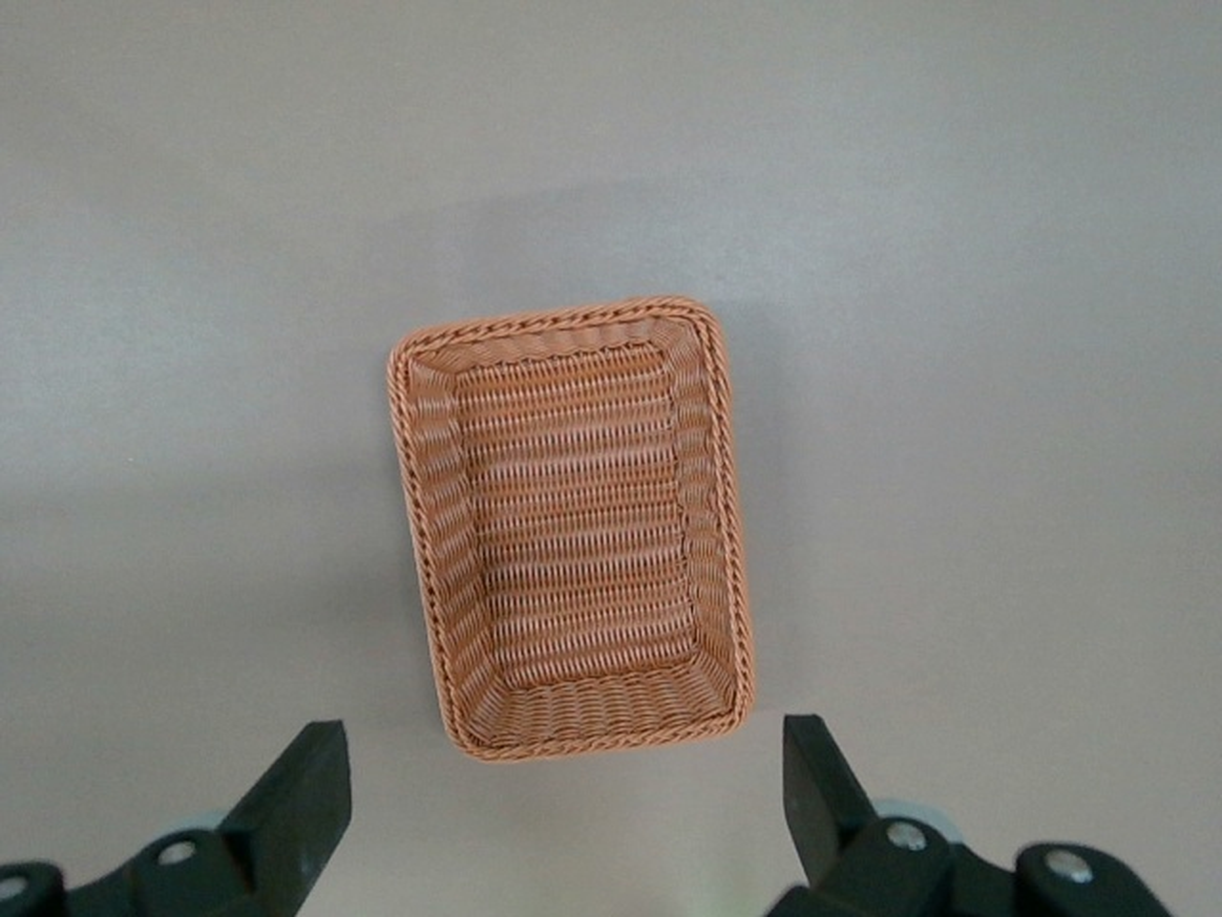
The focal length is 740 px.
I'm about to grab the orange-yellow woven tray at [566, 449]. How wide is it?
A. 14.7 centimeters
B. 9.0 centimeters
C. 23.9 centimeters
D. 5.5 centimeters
C
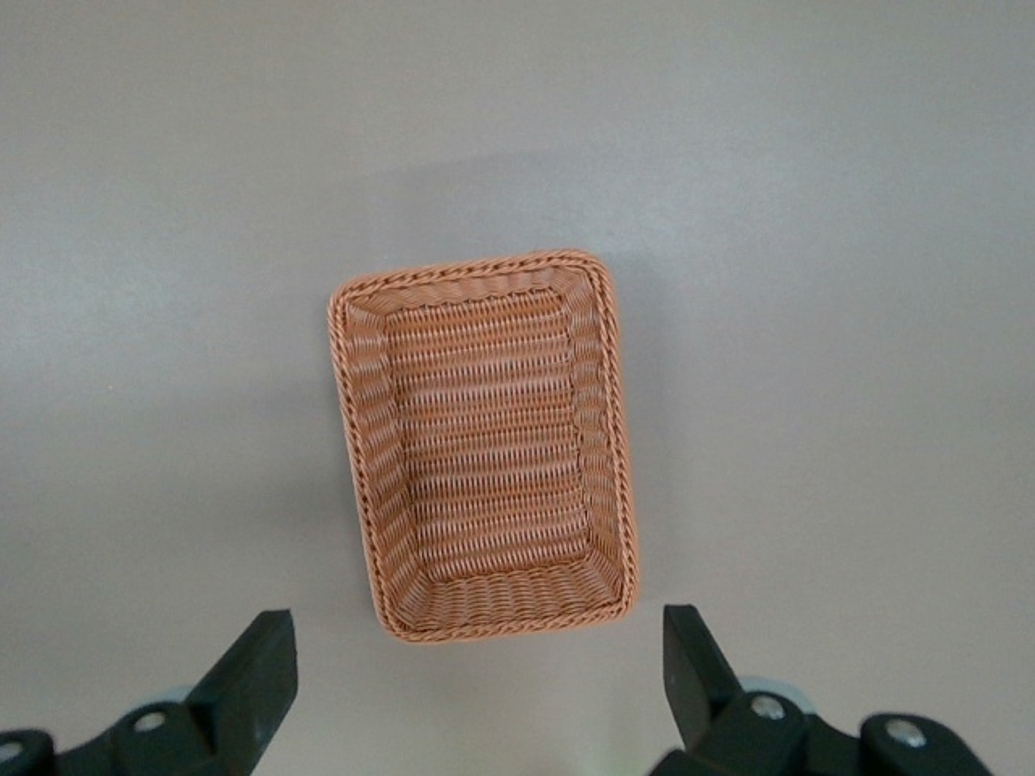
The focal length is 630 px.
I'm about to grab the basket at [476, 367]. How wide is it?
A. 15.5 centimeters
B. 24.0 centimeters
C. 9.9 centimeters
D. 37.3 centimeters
B
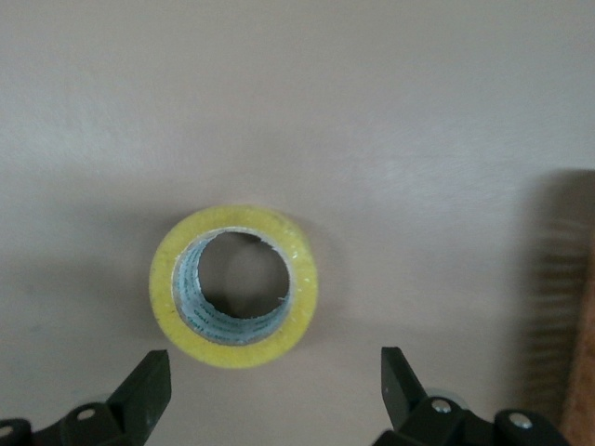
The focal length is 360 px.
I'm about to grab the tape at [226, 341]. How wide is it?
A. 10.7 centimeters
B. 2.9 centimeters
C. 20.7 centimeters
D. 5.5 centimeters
A
